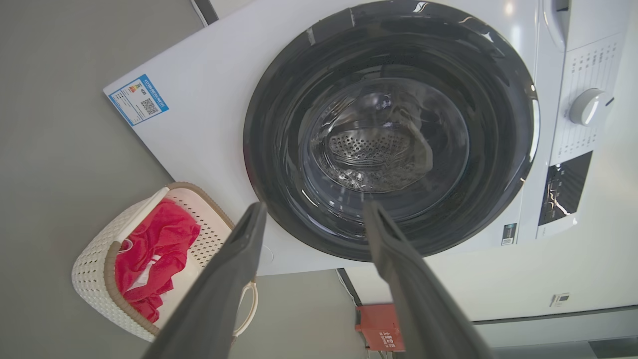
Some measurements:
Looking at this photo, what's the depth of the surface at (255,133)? 16.9 inches
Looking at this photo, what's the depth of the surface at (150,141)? 20.1 inches
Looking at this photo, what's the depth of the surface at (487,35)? 12.1 inches
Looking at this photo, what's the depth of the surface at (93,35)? 19.1 inches
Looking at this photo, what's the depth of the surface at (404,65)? 13.6 inches
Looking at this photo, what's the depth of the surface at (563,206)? 18.5 inches
